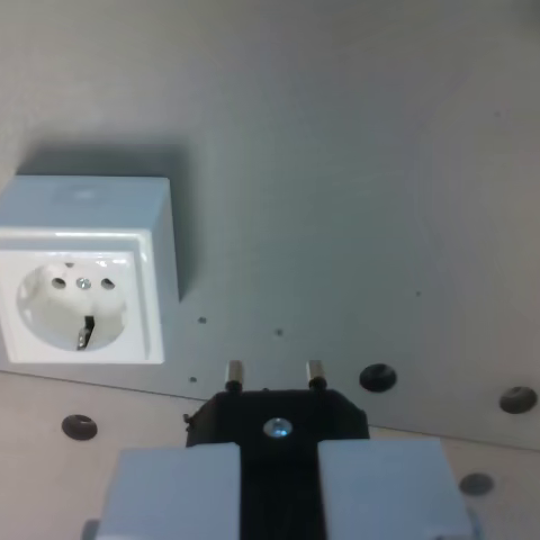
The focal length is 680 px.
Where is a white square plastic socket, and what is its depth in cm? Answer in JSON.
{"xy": [78, 248], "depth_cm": 23.8}
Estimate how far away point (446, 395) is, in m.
0.332
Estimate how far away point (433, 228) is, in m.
0.284
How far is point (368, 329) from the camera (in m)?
0.312
